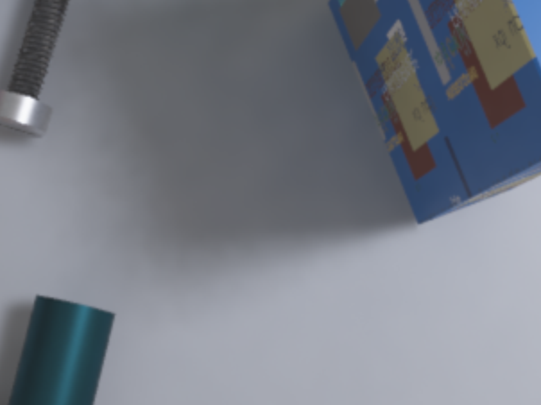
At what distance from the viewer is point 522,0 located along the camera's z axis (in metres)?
0.325

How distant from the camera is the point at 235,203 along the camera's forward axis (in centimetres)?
48.3

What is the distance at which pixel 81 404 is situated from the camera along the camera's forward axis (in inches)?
17.60

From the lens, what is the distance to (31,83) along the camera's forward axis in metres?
0.464

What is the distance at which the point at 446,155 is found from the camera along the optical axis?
1.381ft

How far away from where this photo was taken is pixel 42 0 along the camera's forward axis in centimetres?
46.8
